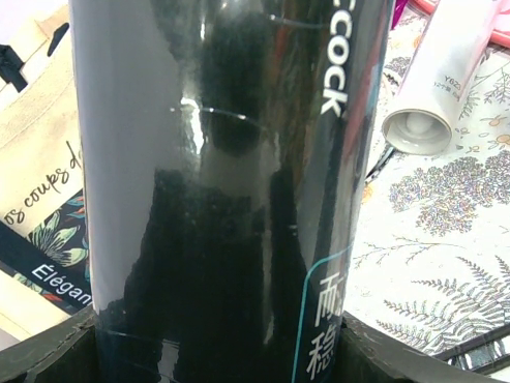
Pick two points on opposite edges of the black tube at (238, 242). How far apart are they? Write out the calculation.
Physical size ≈ 5.9 cm
Endpoints: (90, 242), (351, 242)
Size in pixels = 351 - 90 = 261 px
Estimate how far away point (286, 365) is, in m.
0.089
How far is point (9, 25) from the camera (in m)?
0.550
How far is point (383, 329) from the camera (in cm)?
34.2
